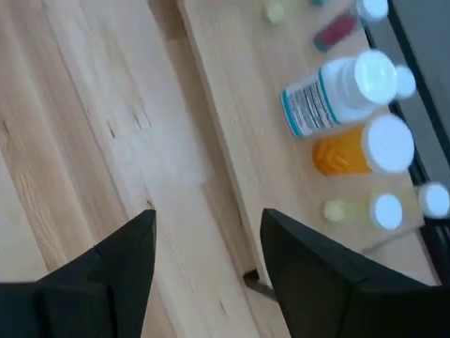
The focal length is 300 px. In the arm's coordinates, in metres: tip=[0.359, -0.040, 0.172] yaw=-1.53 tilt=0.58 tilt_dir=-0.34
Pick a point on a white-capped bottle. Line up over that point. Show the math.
White-capped bottle: at (351, 87)
Spot straight below the gripper: (147, 224)
Error right in the image ≈ 0.127 m
Error up in the image ≈ 0.095 m
Image right, in the arm's axes = (cos(yaw), sin(yaw)) = (cos(-1.53), sin(-1.53)) = (0.041, -0.999)
Image up, in the arm's axes = (-sin(yaw), cos(yaw)) = (0.999, 0.041)
Move = error right × image right + error up × image up = 0.127 × (0.041, -0.999) + 0.095 × (0.999, 0.041) = (0.100, -0.123) m
Goal = tip + move = (0.359, -0.040) + (0.100, -0.123) = (0.459, -0.163) m
Length of the move = √(0.100² + (-0.123)²) = 0.159 m
Lined up before the move (within 0.02 m)? 0.159 ≥ 0.02, so no
